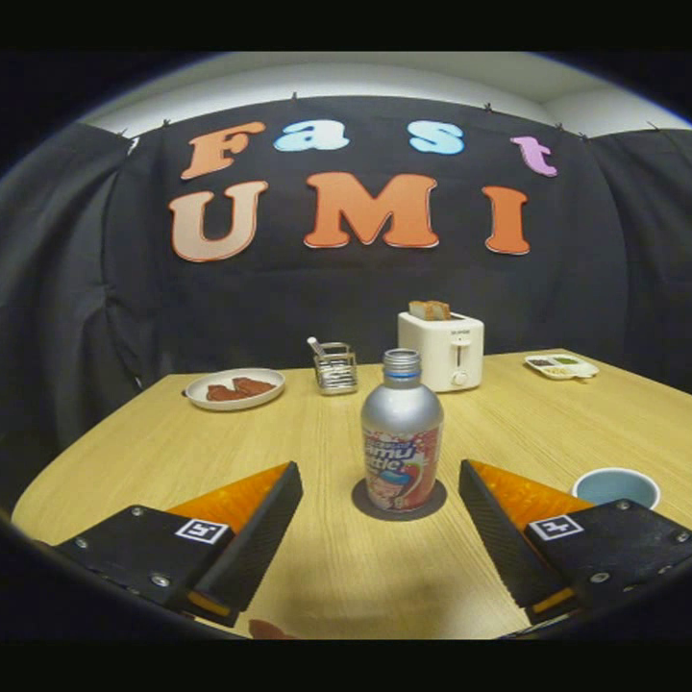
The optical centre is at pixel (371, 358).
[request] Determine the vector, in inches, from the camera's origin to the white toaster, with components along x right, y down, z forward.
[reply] (5.1, -1.4, 20.3)
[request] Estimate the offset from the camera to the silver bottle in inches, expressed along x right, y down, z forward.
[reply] (1.0, 1.6, 8.6)
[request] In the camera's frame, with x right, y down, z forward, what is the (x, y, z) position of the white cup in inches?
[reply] (7.3, 4.5, 6.8)
